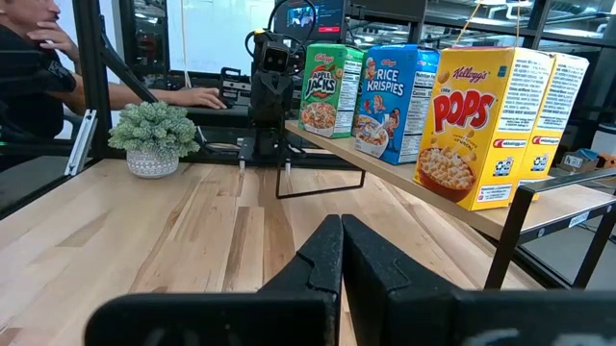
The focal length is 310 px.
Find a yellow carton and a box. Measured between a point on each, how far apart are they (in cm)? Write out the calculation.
Yellow carton: at (491, 82), depth ≈ 22.0 cm
Box: at (332, 76), depth ≈ 41.6 cm
Offset in the image plane ≈ 12.0 cm
Depth offset = 41.6 − 22.0 = 19.6 cm
Distance = √(offset in the image plane² + depth offset²) = √(12.0² + 19.6²) = 23.0 cm
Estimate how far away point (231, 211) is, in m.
0.520
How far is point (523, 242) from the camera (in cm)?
22.5
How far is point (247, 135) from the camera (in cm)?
93.5
